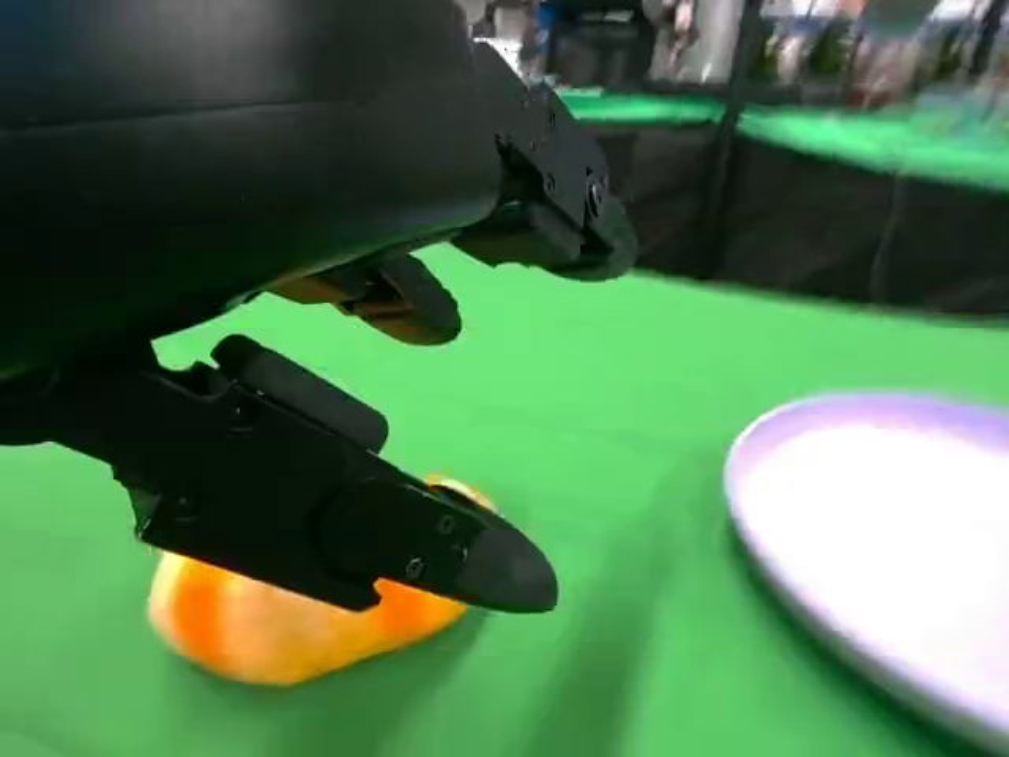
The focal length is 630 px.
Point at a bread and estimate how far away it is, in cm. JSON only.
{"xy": [267, 623], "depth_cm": 16.5}
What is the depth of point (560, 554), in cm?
22.9
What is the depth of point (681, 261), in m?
0.869
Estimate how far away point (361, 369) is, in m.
0.362
